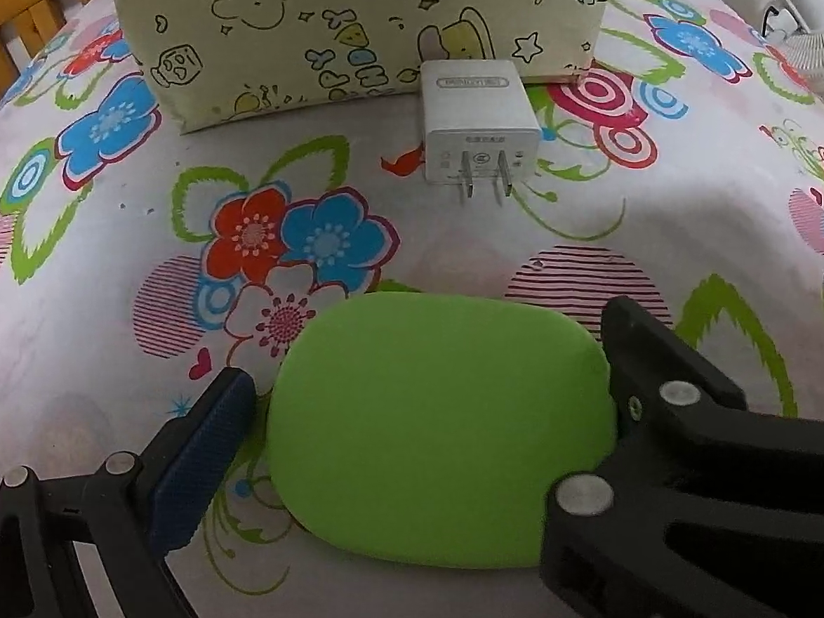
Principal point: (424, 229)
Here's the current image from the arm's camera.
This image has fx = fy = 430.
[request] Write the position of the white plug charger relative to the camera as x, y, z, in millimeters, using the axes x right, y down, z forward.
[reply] (15, -40, 135)
